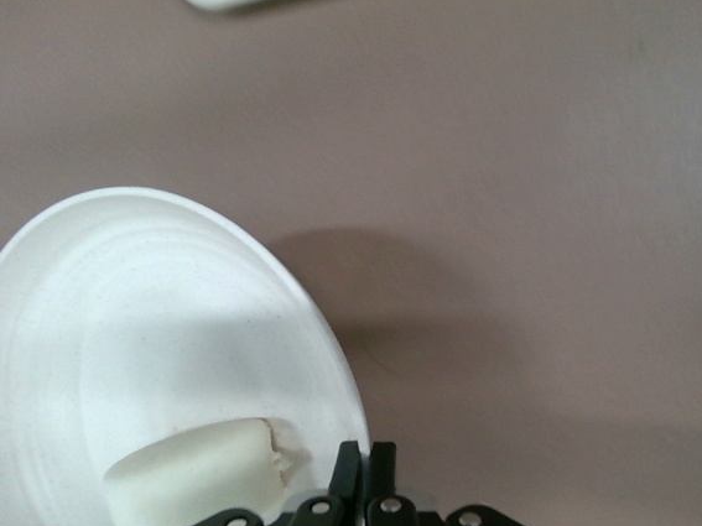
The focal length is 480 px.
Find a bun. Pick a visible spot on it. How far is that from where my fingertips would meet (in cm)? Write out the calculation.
Where the fingertips would meet: at (367, 468), depth ≈ 16.4 cm
Bun: at (192, 484), depth ≈ 17.5 cm
Forward = object depth − fingertip depth = 17.5 − 16.4 = 1.1 cm
Right of the fingertips ≈ -6.5 cm
Down from the fingertips ≈ 1.0 cm
Distance = √(forward² + right² + down²) = √(1.1² + (-6.5)² + 1.0²) = 6.7 cm
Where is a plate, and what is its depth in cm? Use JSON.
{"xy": [149, 317], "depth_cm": 19.7}
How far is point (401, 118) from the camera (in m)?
0.239
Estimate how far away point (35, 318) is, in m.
0.187
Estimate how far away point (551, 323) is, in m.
0.230
